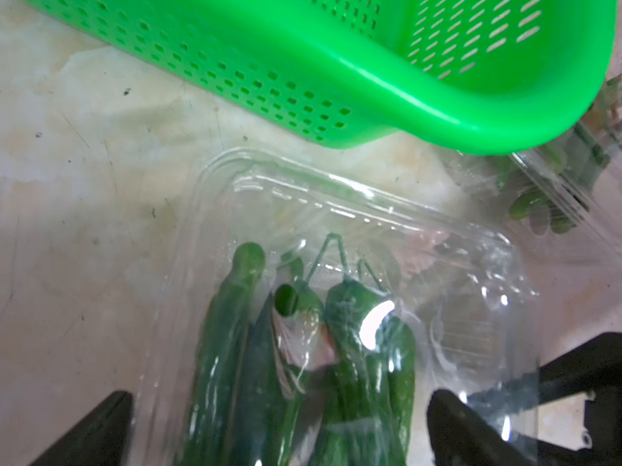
Aligning the TCP with the green basket seen at [443, 38] requires a shift to the right.
Moving straight along its axis, the tool tip reaches the level of the green basket seen at [443, 38] after 0.122 m.
